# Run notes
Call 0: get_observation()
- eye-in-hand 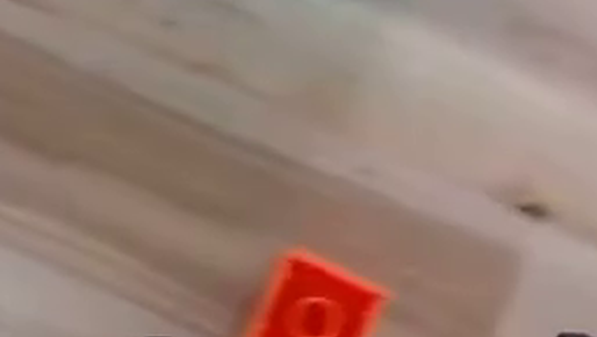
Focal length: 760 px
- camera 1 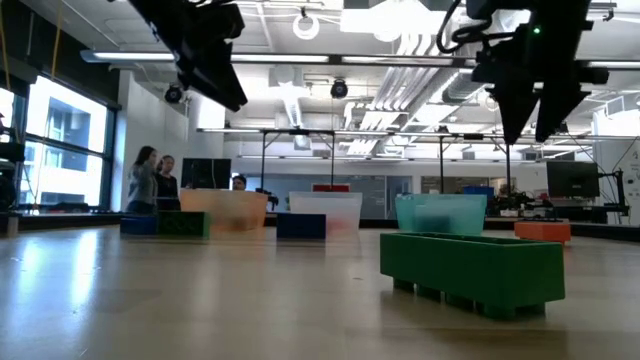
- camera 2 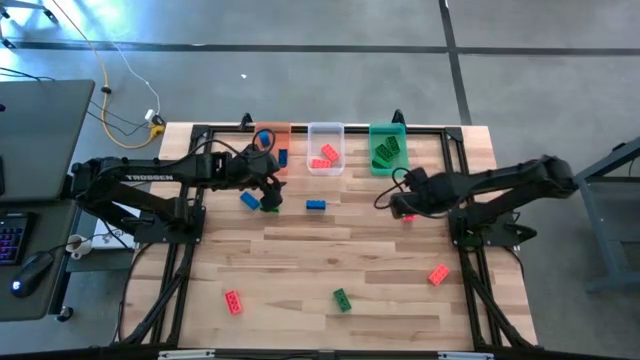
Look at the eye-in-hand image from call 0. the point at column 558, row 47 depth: 10.7 inches
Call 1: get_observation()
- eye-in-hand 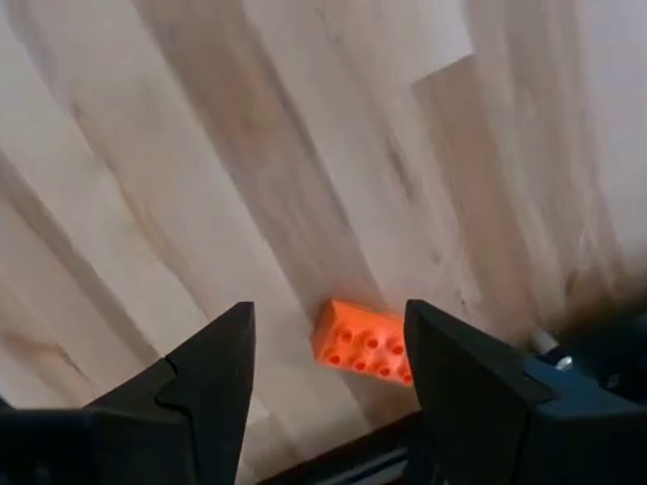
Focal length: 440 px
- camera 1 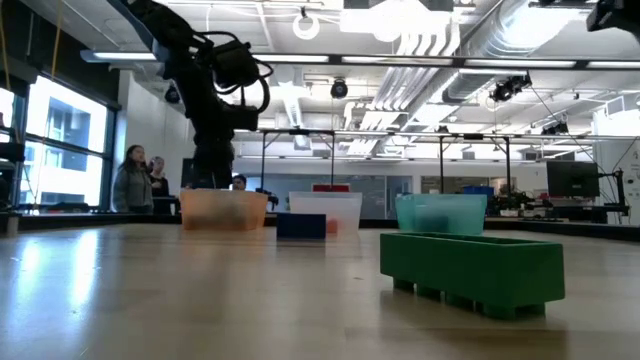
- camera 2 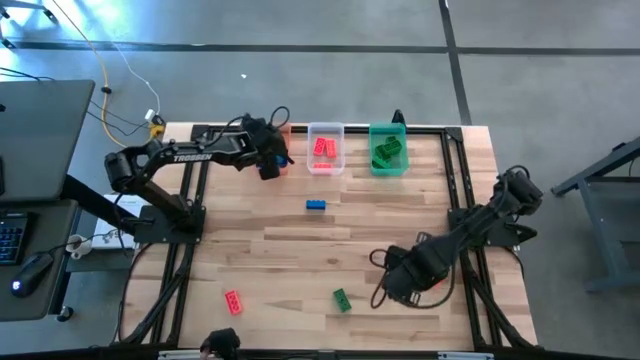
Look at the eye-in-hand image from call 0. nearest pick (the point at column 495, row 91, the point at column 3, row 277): the point at column 3, row 277
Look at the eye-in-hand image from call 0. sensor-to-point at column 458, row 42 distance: 10.4 inches
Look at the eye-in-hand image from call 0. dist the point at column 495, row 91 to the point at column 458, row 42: 0.8 inches
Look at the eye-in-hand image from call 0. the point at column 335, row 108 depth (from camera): 10.0 inches
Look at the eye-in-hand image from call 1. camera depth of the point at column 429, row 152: 9.1 inches
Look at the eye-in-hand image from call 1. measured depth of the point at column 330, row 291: 10.1 inches
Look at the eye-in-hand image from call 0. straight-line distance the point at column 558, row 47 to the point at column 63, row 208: 7.0 inches
